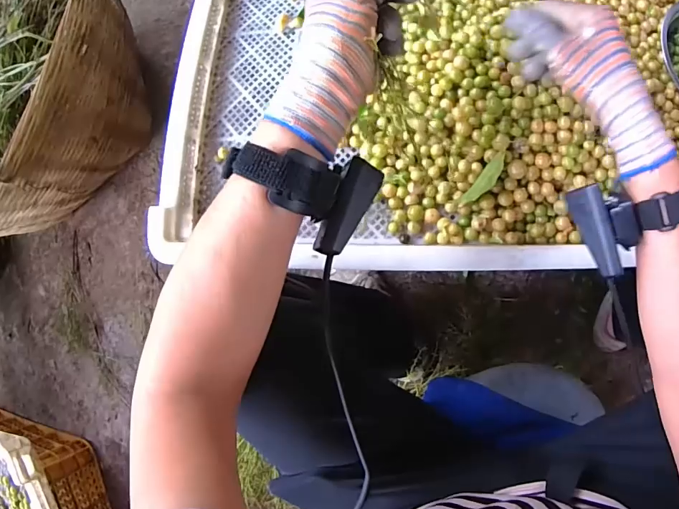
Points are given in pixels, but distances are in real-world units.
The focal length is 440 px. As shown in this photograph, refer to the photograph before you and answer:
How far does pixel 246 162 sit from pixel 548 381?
0.487m

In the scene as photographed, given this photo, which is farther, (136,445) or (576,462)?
(576,462)

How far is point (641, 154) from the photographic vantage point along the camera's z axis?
24.5cm

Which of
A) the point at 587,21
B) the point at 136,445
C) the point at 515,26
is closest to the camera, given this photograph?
the point at 136,445

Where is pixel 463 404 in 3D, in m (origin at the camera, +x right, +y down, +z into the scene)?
(0.158, 0.203, 0.551)

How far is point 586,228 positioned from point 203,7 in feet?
1.732

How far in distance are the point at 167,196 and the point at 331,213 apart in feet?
0.879

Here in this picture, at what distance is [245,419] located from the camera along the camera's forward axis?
343 mm

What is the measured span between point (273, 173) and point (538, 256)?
0.951 feet

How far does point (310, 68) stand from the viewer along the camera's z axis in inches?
10.21

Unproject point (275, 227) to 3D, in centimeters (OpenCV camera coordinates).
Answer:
(-3.9, -1.6, 27.0)

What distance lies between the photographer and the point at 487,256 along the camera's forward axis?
421mm

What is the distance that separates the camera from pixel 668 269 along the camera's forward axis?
0.251 meters

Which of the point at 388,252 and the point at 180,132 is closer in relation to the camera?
the point at 388,252

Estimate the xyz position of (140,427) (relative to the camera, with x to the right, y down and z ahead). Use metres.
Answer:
(-0.121, 0.100, 0.228)

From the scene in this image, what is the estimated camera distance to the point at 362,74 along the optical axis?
10.85 inches

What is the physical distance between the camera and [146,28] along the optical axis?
2.981 feet

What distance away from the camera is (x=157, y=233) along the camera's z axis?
462mm

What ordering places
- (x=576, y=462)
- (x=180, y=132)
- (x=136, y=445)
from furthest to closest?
(x=180, y=132), (x=576, y=462), (x=136, y=445)

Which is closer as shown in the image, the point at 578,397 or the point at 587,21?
the point at 587,21

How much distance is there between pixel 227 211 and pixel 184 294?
5.5 cm

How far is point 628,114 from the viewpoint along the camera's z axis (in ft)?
0.787

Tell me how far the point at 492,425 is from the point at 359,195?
398 millimetres
